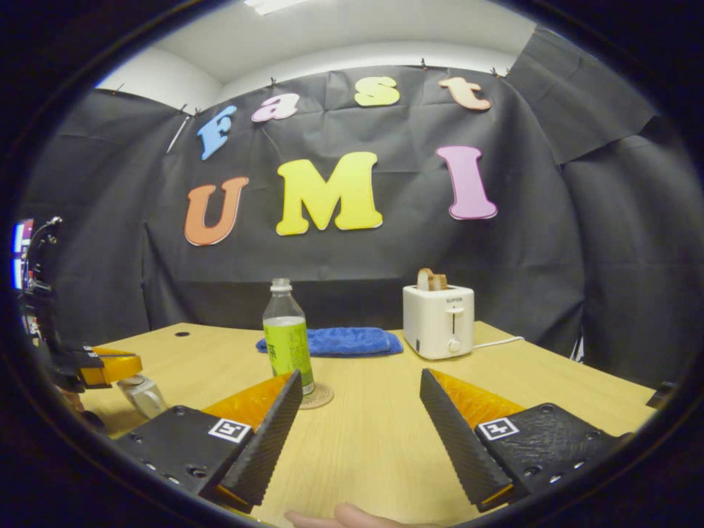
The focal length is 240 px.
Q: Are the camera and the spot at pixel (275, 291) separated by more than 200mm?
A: Yep.
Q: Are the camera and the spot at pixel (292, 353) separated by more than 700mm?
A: Nope.
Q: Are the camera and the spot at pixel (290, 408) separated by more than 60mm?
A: Yep.
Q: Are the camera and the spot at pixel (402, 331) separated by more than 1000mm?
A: Nope.
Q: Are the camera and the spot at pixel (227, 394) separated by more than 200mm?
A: Yep.
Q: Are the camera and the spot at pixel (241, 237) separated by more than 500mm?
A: Yep.
